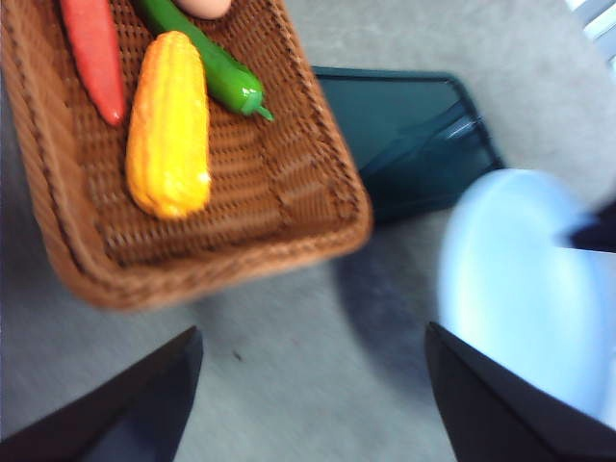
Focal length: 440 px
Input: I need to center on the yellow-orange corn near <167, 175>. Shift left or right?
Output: left
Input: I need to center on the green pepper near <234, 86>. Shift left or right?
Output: left
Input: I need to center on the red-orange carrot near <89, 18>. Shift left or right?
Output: left
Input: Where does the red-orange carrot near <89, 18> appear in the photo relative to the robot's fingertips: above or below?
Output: above
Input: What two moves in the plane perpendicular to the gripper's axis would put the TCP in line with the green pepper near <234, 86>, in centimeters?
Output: left by 6.1 / up by 5.8
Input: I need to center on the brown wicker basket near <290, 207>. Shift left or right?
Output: left
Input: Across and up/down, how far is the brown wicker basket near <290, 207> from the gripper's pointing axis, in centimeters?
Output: left by 2.0 / down by 2.9
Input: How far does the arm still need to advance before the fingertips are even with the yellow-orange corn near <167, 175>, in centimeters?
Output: 14.6
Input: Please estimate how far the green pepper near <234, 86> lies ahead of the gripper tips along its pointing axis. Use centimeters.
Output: 23.6
